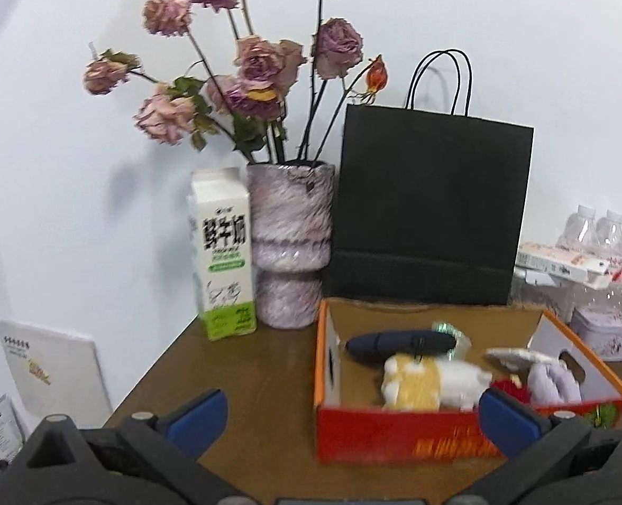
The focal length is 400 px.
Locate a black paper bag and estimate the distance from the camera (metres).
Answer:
(432,212), 0.512 metres

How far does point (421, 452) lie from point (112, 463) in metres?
0.31

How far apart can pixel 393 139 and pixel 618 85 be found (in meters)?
0.45

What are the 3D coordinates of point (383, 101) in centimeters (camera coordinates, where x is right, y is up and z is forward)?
(11.0, 24.3, 58.9)

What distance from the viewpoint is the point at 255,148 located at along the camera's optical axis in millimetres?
520

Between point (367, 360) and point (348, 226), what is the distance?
0.18 metres

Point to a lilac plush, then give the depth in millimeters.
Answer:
(554, 384), 360 millimeters

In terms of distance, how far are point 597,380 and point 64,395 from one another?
1.19 meters

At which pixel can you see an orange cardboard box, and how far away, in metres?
(398, 437), 0.310 metres

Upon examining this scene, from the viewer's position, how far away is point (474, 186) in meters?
0.49

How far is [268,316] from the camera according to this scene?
59.5cm

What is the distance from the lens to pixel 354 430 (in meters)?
0.31

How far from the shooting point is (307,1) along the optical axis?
56.3cm

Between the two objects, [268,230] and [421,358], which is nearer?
[421,358]

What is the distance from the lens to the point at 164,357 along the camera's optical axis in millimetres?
505

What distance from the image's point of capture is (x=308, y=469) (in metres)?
0.32

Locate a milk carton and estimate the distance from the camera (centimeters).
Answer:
(223,254), 53.0 centimeters

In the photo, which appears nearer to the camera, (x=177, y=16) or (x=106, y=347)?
(x=177, y=16)

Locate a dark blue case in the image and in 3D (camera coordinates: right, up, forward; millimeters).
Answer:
[401,344], at (98, -100, 414)

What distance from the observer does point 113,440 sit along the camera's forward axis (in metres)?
0.08

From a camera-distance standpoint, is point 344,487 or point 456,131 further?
point 456,131

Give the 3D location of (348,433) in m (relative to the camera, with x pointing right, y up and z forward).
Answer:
(0.030, -0.155, 0.312)
